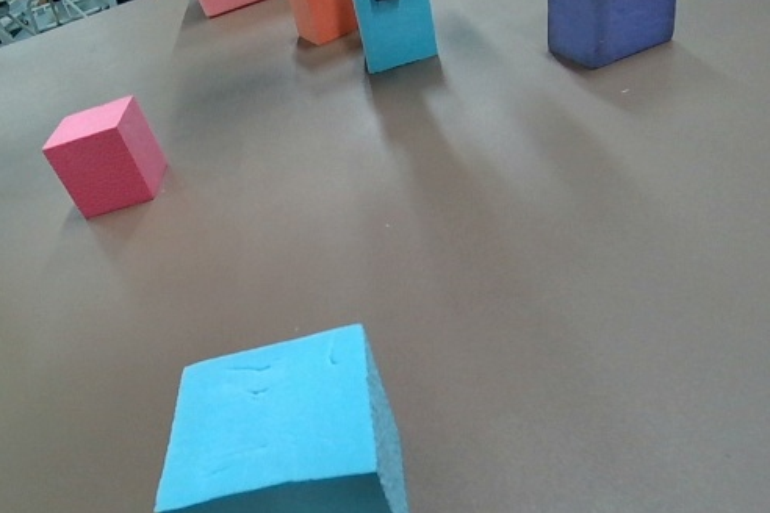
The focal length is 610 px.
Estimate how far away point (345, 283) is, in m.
0.319
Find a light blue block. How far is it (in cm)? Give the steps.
Position in the image: (396, 24)
Opposite edges: (359, 24), (430, 9)
Apparent span = sqrt((430 - 359)^2 + (24 - 9)^2) = 73 px
Actual span: about 5.8 cm
Depth = focal length * actual span / apparent span = 610 * 5.8 / 73 = 48.5 cm
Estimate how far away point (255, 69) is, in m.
0.624
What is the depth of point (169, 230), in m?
0.419
